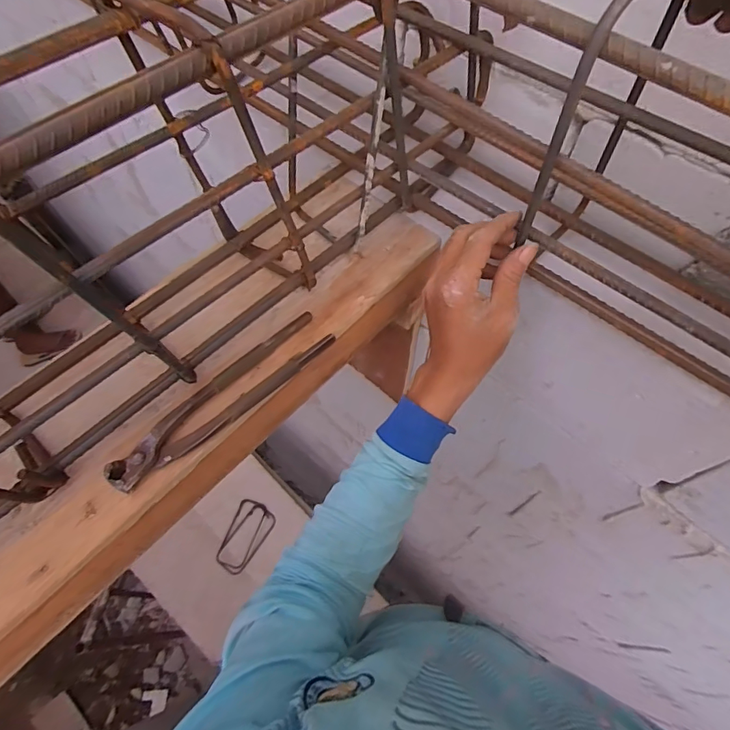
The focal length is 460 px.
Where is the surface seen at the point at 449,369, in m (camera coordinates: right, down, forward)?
(0.069, 0.004, 0.381)

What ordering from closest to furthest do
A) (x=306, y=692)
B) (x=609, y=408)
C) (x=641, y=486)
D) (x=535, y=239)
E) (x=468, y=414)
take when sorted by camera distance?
(x=306, y=692), (x=535, y=239), (x=609, y=408), (x=641, y=486), (x=468, y=414)

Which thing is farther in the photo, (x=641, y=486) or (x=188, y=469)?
(x=641, y=486)

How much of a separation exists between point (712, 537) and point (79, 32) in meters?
0.73

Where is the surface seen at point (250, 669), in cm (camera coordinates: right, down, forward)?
(-7.7, 20.3, 31.0)

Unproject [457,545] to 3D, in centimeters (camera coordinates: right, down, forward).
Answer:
(29.1, 57.0, 146.5)

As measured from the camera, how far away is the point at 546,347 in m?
0.52

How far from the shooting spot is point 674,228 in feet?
1.00

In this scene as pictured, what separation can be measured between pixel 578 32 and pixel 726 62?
19.7 cm

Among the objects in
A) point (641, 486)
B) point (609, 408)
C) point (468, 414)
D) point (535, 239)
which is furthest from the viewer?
point (468, 414)

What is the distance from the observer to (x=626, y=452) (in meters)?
0.53

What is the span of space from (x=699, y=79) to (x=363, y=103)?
22.2 centimetres

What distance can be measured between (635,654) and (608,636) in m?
0.06

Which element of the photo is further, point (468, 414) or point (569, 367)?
point (468, 414)

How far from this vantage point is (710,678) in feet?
2.60

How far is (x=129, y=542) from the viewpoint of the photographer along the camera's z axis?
15.20 inches

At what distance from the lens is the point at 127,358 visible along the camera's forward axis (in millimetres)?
341

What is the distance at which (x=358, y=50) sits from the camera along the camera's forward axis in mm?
411

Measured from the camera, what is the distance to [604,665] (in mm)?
1153

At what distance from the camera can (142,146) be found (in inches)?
13.79

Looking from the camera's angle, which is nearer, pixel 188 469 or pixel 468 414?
pixel 188 469

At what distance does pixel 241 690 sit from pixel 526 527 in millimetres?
747

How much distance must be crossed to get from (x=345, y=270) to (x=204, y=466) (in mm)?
237
